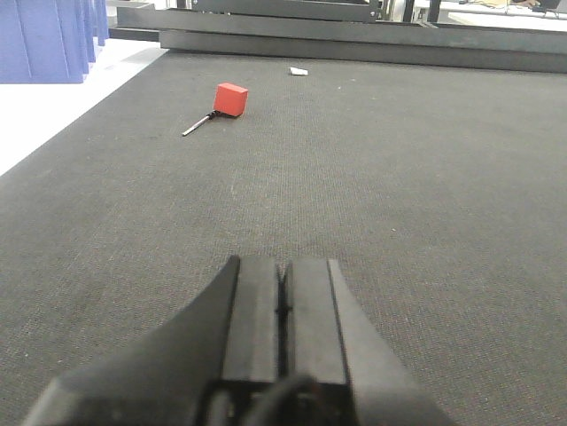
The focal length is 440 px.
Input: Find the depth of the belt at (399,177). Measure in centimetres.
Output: 46.8 cm.
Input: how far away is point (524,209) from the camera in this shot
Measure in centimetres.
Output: 42.2 cm.
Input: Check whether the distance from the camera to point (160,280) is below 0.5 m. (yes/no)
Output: Yes.
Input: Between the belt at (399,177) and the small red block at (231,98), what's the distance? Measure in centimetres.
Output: 25.6 cm.
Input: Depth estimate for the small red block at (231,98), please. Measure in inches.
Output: 23.5 in.
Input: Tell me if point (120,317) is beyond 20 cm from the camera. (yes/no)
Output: Yes.
